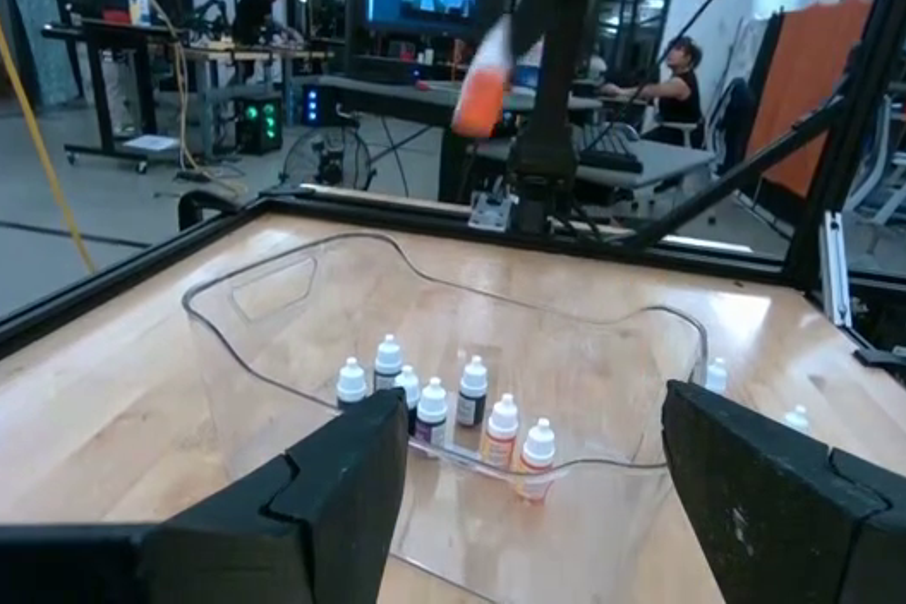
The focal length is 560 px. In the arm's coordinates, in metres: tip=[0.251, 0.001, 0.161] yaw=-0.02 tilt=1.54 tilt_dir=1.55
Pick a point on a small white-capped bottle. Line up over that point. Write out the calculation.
Small white-capped bottle: at (390, 354)
Spot straight below the gripper: below the picture
Offset right in the picture ≈ -0.057 m
Offset up in the picture ≈ 0.250 m
Picture right, in the arm's axes = (cos(yaw), sin(yaw)) = (cos(-0.02), sin(-0.02)) = (1.000, -0.020)
Picture up, in the arm's axes = (-sin(yaw), cos(yaw)) = (0.020, 1.000)
Move = offset right × picture right + offset up × picture up = -0.057 × (1.000, -0.020) + 0.250 × (0.020, 1.000) = (-0.052, 0.251) m
Target = tip + move = (0.251, 0.001) + (-0.052, 0.251) = (0.199, 0.252) m
Distance to move = √((-0.052)² + 0.251²) = 0.256 m
Lined up before the move (within 0.02 m)? 0.256 ≥ 0.02, so no
